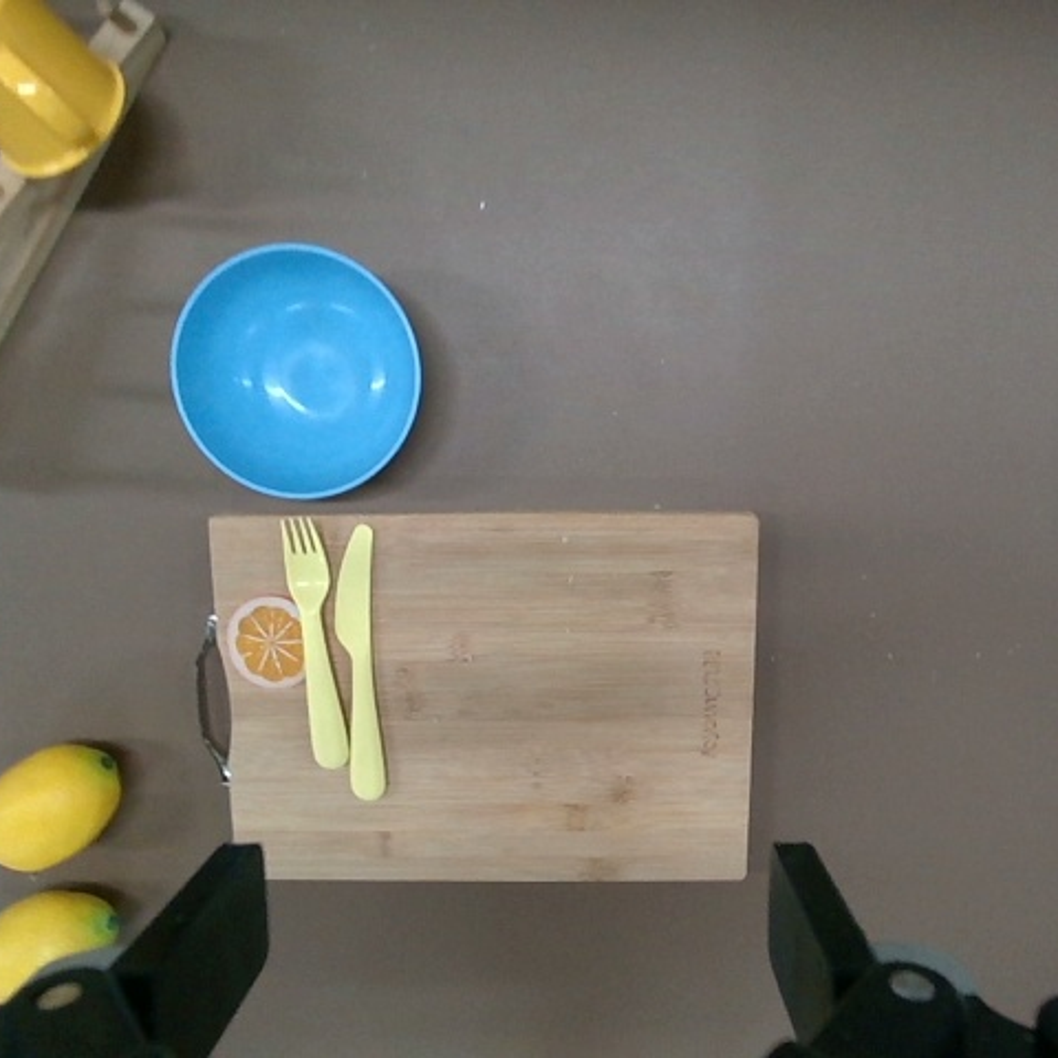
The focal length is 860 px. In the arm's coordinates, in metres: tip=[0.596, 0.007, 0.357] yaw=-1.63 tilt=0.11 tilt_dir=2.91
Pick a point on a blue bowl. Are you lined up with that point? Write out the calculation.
Blue bowl: pixel (294, 358)
Where the gripper would land: (567, 526)
Gap right in the picture ≈ -0.155 m
Gap up in the picture ≈ 0.101 m
Picture right, in the arm's axes = (cos(yaw), sin(yaw)) = (cos(-1.63), sin(-1.63)) = (-0.059, -0.998)
Picture up, in the arm's axes = (-sin(yaw), cos(yaw)) = (0.998, -0.059)
Move = gap right × picture right + gap up × picture up = -0.155 × (-0.059, -0.998) + 0.101 × (0.998, -0.059) = (0.110, 0.149) m
Target = tip + move = (0.596, 0.007) + (0.110, 0.149) = (0.706, 0.156) m
Distance to move = √(0.110² + 0.149²) = 0.185 m
Lined up (within 0.02 m)? 0.185 ≥ 0.02, so no
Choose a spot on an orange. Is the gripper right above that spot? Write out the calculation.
Orange: pixel (265, 629)
Where the gripper would land: (567, 526)
Gap right in the picture ≈ -0.184 m
Gap up in the picture ≈ -0.059 m
Picture right, in the arm's axes = (cos(yaw), sin(yaw)) = (cos(-1.63), sin(-1.63)) = (-0.059, -0.998)
Picture up, in the arm's axes = (-sin(yaw), cos(yaw)) = (0.998, -0.059)
Move = gap right × picture right + gap up × picture up = -0.184 × (-0.059, -0.998) + (-0.059) × (0.998, -0.059) = (-0.048, 0.187) m
Target = tip + move = (0.596, 0.007) + (-0.048, 0.187) = (0.548, 0.194) m
Distance to move = √((-0.048)² + 0.187²) = 0.193 m
Lined up (within 0.02 m)? 0.193 ≥ 0.02, so no
